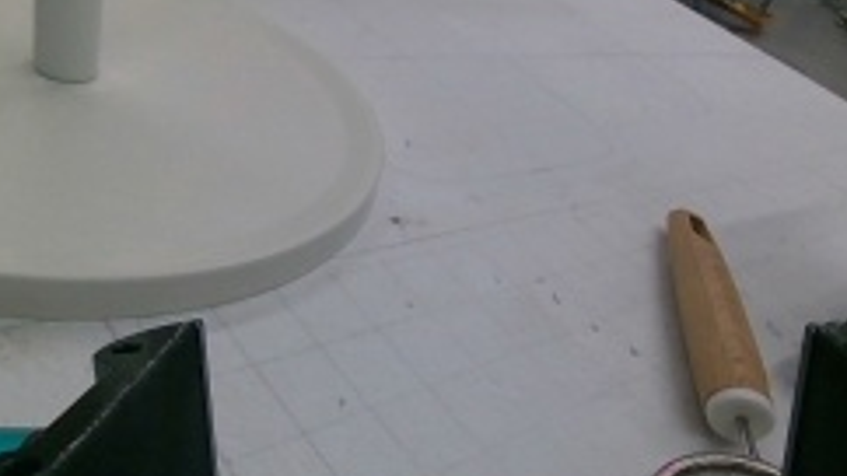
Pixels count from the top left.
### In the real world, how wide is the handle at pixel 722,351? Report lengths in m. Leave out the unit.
0.020

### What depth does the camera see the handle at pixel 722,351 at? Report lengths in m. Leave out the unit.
0.232

